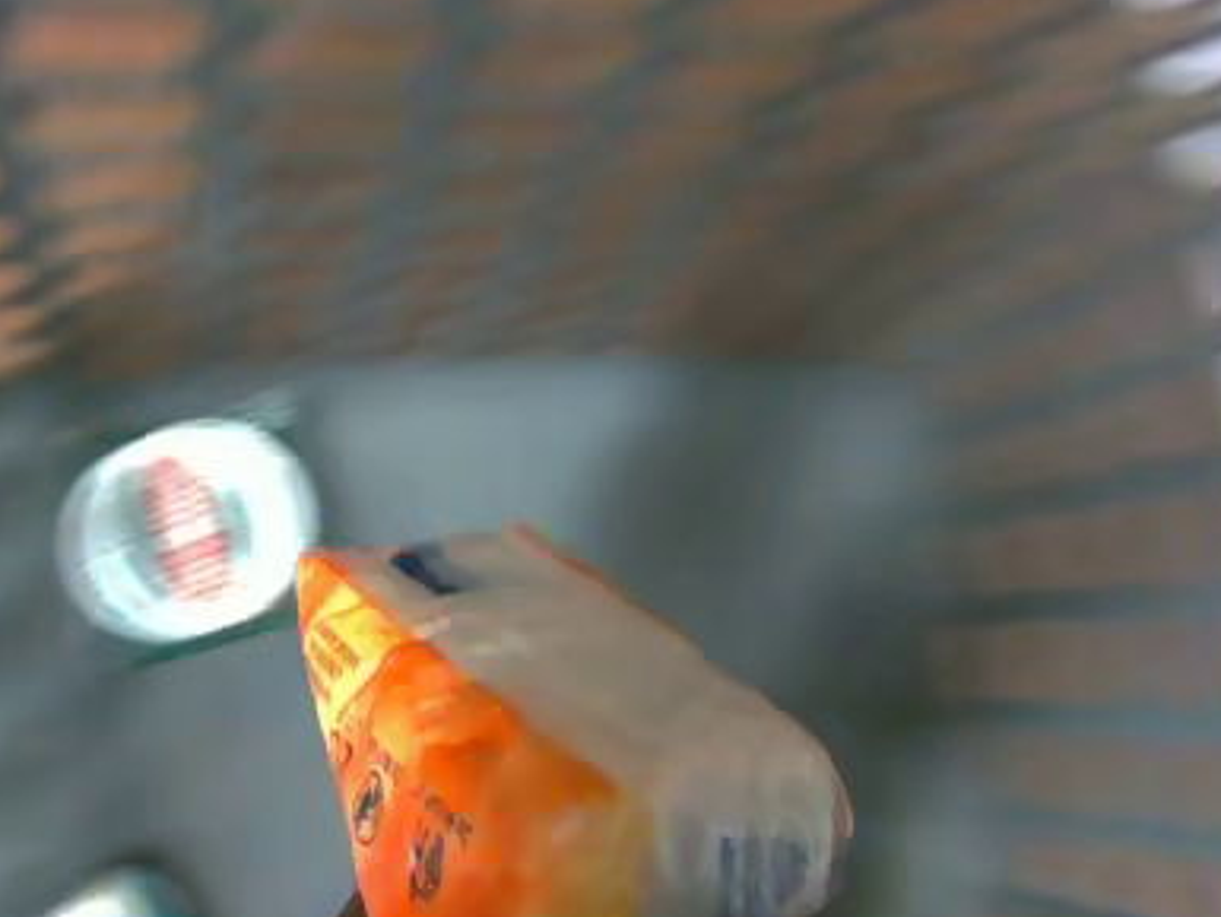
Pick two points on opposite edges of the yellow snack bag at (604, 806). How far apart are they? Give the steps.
Actual span ~ 3.5 cm
Opposite edges: (349, 835), (838, 781)
Span in pixels = sqrt((838 - 349)**2 + (835 - 781)**2) = 492 px
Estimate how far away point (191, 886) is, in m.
0.291
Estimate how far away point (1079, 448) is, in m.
0.307
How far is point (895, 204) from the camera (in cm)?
25.1
